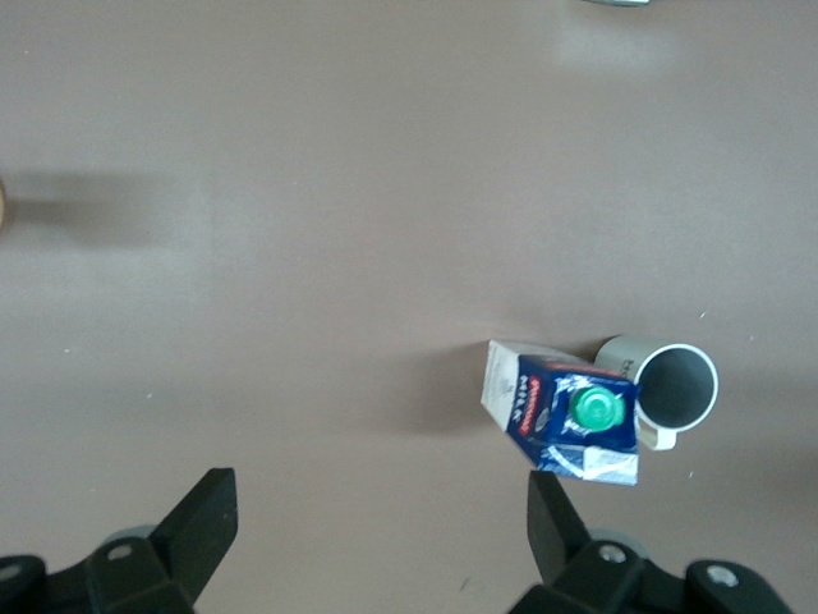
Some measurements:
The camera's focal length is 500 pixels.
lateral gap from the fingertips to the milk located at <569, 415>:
12.1 cm to the right
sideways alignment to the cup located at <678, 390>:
28.3 cm to the right
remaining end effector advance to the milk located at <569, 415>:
18.7 cm
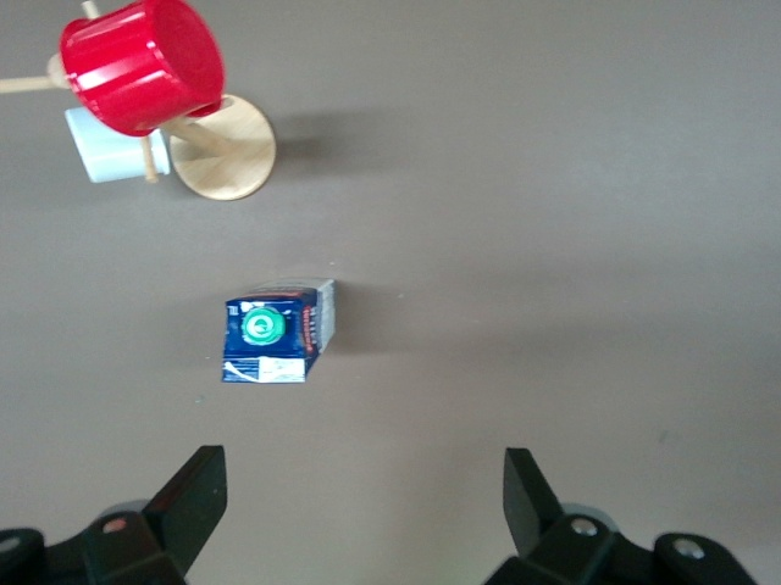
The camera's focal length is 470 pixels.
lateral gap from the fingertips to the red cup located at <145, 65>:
13.7 cm to the left
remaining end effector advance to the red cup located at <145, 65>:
13.0 cm
